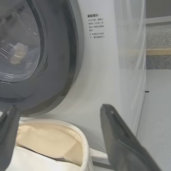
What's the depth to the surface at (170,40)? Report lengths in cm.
107.2 cm
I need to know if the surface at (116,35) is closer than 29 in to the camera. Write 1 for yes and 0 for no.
1
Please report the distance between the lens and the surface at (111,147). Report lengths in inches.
3.6 in
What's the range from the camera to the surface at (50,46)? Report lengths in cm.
41.0 cm
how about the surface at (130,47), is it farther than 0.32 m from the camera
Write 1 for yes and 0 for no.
1
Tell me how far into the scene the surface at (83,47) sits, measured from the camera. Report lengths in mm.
415 mm
